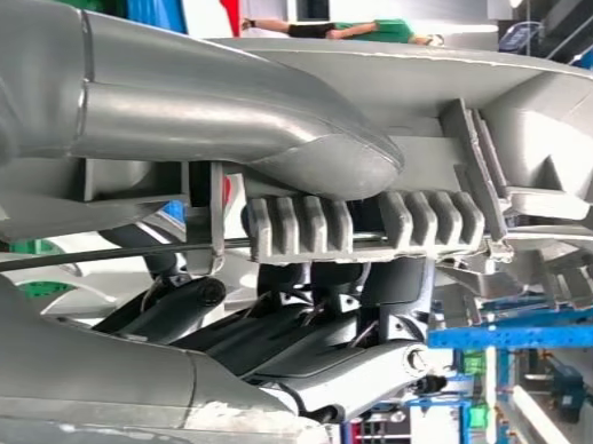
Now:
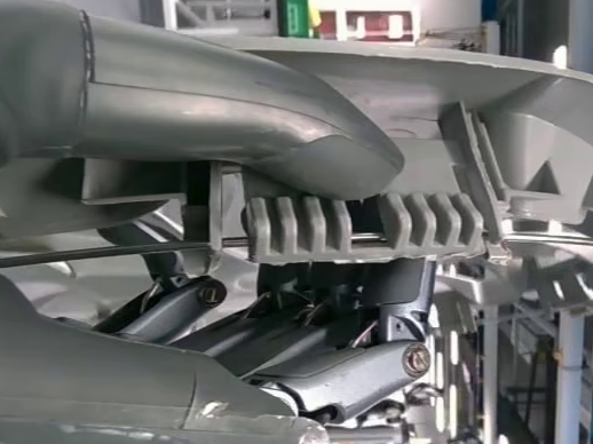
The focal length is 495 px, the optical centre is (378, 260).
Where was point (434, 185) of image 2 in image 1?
[435, 184]
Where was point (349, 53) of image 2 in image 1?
[348, 52]
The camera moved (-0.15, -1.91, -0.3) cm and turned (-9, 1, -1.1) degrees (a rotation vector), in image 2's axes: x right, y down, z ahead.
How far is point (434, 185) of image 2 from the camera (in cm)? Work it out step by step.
Same point in image 1: (435, 184)
Lens distortion: small
With the camera's turn undone = (435, 184) rotated by (9, -1, 1.1) degrees = (430, 103)
Shift in y = 103 - 185 = -82 px
Pixels from centre = 103 - 260 = -157 px
Depth = (focal length * move down - pixels from centre * move ahead) / shift = (495 * (-1.91) - (-157) * (-0.3)) / (-82) = (-945.45 - 47.1) / (-82) = -992.55 / (-82) = 12.1 cm
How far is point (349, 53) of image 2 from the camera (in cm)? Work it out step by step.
Same point in image 1: (348, 52)
Lens distortion: small
With the camera's turn undone = (348, 52) rotated by (9, -1, 1.1) degrees = (342, -48)
Shift in y = -48 - 53 = -101 px
Pixels from centre = -48 - 260 = -308 px
Depth = (focal length * move down - pixels from centre * move ahead) / shift = (495 * (-1.91) - (-308) * (-0.3)) / (-101) = (-945.45 - 92.4) / (-101) = -1037.85 / (-101) = 10.3 cm
